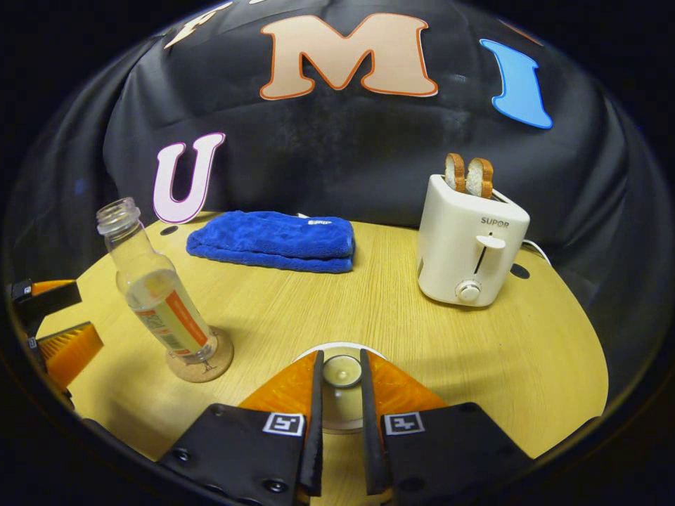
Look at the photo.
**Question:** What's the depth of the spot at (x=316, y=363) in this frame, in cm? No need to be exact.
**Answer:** 12 centimeters

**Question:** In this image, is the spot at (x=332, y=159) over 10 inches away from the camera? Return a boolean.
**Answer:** True

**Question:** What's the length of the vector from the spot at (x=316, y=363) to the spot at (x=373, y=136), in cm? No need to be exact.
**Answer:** 49 centimeters

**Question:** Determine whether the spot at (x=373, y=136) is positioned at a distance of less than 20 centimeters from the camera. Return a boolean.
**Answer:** False

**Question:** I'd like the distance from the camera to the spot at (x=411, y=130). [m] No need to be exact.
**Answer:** 0.40 meters

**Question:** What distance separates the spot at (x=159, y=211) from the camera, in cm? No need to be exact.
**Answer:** 53 centimeters

